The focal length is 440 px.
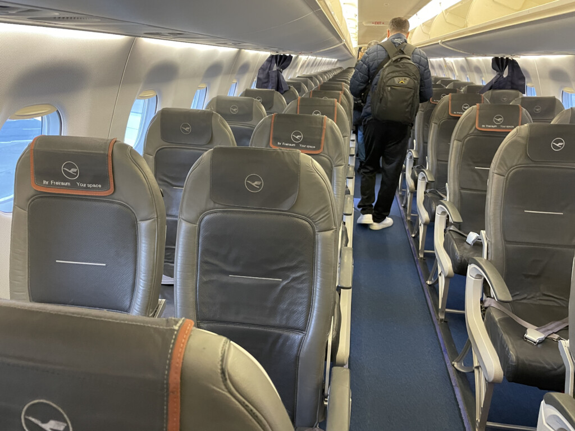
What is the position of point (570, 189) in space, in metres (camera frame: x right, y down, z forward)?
(1.65, -0.15, 2.57)

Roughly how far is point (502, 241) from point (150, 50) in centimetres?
328

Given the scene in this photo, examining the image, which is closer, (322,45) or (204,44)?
(204,44)

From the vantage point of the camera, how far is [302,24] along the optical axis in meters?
4.06

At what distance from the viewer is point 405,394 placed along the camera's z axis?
108 inches

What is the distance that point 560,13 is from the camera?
3.01 metres

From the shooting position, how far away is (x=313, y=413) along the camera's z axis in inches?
68.9

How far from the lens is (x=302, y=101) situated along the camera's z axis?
414cm

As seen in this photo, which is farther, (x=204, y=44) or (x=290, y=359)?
(x=204, y=44)

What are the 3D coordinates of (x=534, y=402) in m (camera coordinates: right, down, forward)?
(1.50, 1.13, 2.66)

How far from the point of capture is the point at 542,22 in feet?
11.4

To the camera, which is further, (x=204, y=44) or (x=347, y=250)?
(x=204, y=44)

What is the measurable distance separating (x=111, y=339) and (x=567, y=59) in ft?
24.6

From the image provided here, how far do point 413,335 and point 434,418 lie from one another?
2.78ft

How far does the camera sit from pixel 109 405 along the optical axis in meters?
0.50

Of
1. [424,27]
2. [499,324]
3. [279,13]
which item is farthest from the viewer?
[424,27]

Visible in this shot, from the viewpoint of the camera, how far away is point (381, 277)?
4.27 metres

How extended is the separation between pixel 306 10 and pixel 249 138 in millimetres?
1306

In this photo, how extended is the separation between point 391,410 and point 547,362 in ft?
3.15

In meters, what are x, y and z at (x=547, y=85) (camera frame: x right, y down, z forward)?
(4.47, -2.23, 7.57)

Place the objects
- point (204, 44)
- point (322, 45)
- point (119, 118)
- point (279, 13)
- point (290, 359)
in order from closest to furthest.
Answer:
1. point (290, 359)
2. point (279, 13)
3. point (119, 118)
4. point (204, 44)
5. point (322, 45)

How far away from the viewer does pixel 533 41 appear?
4738 millimetres

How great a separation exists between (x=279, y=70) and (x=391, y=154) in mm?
3406
